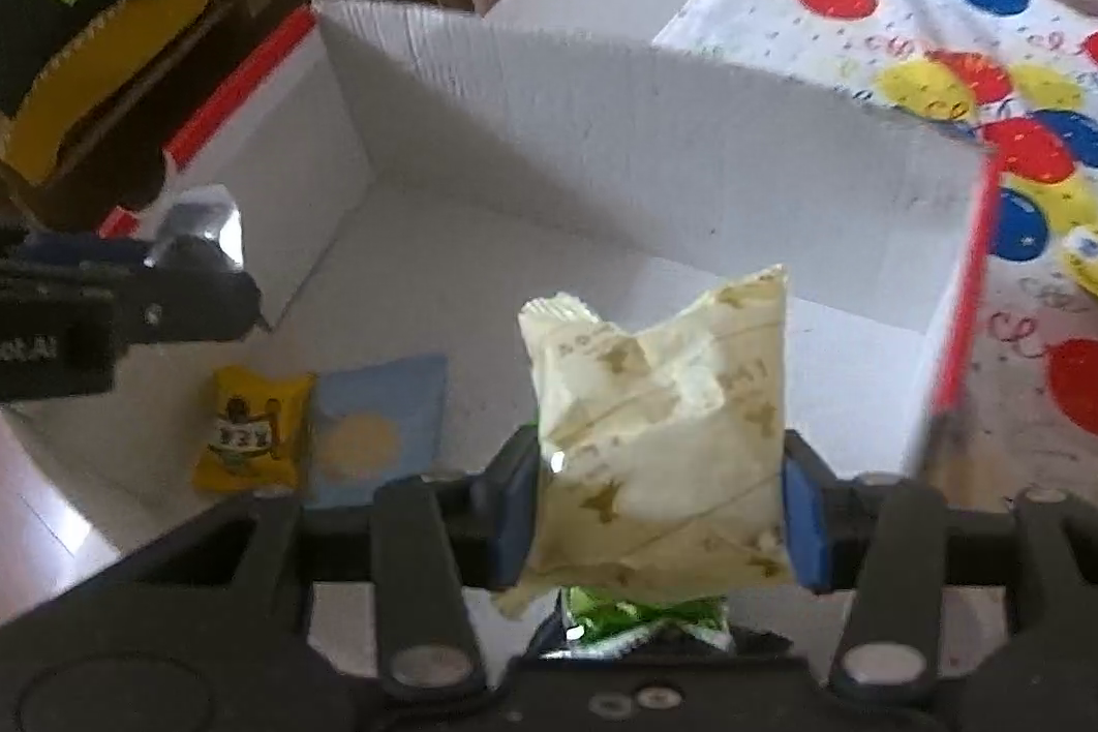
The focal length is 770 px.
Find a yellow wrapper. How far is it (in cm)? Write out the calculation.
Pixel: (658, 426)
Endpoints: (540, 442), (781, 437)
Size in pixels = sqrt((781 - 540)^2 + (442 - 437)^2) = 241 px
Real size ≈ 4.1 cm
Depth = focal length * real size / size in pixels = 770 * 4.1 / 241 = 13.1 cm
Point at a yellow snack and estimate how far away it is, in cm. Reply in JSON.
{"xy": [255, 439], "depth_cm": 26.5}
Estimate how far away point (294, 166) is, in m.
0.307
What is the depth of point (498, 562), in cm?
9.6
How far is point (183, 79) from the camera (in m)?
1.601
